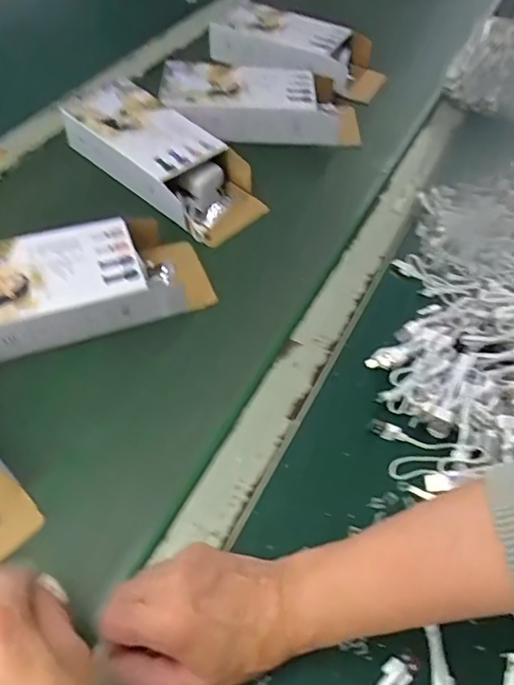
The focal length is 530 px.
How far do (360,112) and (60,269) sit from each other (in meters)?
0.478

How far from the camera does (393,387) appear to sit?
0.447m

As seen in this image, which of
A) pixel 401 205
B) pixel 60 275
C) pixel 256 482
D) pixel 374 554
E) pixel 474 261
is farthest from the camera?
pixel 401 205

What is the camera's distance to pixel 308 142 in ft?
2.229

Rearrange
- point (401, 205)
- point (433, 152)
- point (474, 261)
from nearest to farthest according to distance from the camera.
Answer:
1. point (474, 261)
2. point (401, 205)
3. point (433, 152)

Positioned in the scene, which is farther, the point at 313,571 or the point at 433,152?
the point at 433,152

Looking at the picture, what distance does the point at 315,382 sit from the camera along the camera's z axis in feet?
1.519

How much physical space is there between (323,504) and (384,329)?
18.0cm

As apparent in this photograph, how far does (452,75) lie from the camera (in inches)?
27.46

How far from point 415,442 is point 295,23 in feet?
2.111

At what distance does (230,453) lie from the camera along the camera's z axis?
41.8cm

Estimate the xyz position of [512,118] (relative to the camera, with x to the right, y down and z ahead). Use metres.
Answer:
(0.339, -0.298, 0.703)

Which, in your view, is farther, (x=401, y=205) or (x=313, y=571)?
(x=401, y=205)

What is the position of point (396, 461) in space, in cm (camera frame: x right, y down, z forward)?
(10.9, 9.3, 41.4)

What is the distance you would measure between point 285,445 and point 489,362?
187 millimetres

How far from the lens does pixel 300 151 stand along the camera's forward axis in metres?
0.682

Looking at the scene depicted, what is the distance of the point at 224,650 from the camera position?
0.300 metres

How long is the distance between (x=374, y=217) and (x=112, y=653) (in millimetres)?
479

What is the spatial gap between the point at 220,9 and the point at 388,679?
826 mm

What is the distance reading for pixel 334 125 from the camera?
66.6 centimetres

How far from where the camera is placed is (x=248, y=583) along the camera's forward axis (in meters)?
0.319

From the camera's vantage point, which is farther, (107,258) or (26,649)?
(107,258)

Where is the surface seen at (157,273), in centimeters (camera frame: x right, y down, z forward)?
(-9.9, -6.9, 52.8)
